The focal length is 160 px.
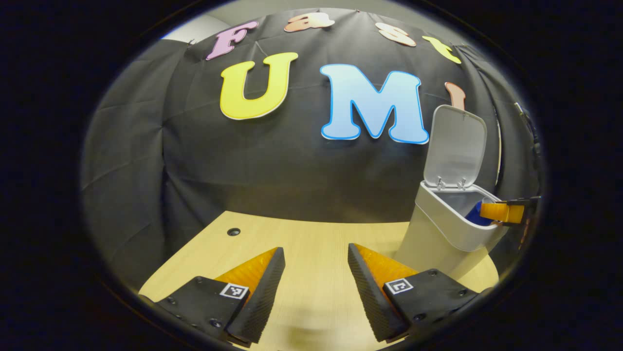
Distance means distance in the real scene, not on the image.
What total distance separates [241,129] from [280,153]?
211 millimetres

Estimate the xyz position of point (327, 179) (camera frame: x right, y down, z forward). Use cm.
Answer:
(6.1, 1.0, 59.5)

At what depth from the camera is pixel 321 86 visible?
0.479 meters

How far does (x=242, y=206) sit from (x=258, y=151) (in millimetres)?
340

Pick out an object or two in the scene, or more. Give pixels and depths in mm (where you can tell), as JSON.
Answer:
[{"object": "bin", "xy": [440, 229]}, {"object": "wooden desktop", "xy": [311, 243], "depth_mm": 572}]

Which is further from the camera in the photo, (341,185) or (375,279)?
(341,185)

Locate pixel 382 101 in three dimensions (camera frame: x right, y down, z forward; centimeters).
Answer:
(25.7, -31.2, 45.9)

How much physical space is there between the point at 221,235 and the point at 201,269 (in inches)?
9.26

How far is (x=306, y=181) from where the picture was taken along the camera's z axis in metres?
0.611

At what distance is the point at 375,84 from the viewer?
0.447 metres

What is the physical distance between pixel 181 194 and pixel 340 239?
1.020 m

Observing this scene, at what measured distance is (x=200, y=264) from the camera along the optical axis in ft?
1.213

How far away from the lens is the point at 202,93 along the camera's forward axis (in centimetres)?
52.9

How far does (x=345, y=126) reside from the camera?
0.512 m

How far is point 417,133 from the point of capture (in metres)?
0.473

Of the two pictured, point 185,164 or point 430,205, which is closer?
point 430,205

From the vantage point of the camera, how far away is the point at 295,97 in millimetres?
506
